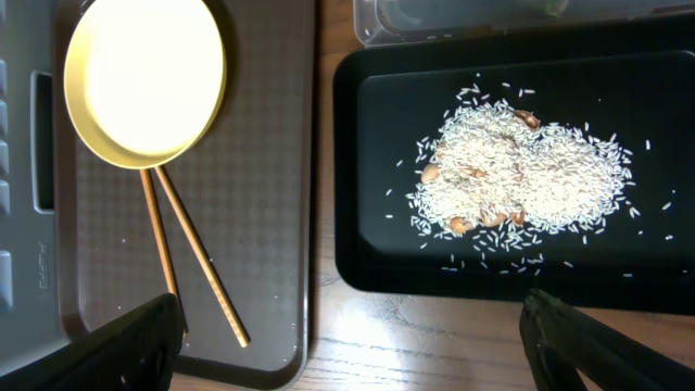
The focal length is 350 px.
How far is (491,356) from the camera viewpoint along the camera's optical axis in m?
0.291

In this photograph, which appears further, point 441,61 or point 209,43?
point 209,43

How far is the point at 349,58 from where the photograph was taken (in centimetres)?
26.8

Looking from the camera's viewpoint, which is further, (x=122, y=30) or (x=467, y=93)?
(x=122, y=30)

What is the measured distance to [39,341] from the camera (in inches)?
14.94

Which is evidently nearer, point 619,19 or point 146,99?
point 619,19

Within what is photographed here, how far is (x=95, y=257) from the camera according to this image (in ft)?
1.287

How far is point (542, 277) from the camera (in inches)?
10.84

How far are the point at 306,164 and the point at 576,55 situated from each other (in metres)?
0.227

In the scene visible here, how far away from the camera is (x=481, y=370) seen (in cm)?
29.4

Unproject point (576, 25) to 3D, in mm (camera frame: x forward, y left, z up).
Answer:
(239, -159, 115)

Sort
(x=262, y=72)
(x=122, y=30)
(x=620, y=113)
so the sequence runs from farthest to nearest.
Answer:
(x=122, y=30), (x=262, y=72), (x=620, y=113)

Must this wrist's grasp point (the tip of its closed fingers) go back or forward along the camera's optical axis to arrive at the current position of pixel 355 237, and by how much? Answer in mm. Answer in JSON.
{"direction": "forward", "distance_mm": 216}

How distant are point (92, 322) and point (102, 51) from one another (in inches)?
11.72

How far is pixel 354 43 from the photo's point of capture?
0.306 meters

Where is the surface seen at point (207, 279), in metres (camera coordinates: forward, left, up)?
(0.356, 0.138, -0.087)

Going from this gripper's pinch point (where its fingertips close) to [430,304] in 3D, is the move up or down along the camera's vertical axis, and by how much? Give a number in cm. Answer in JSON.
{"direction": "down", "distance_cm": 6.0}

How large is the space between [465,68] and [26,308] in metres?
0.491

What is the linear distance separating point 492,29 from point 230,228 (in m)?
0.288

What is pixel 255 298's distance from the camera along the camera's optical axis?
0.343 metres

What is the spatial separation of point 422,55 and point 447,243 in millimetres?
152

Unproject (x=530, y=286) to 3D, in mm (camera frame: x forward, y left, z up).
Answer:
(274, -146, -72)

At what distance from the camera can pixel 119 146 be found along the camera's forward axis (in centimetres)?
37.1

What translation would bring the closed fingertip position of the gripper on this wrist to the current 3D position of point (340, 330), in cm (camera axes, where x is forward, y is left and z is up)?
(23.0, 0.3, -9.2)

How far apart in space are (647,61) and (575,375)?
278mm

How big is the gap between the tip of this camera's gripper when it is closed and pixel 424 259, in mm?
217

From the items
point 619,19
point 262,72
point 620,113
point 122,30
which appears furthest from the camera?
point 122,30
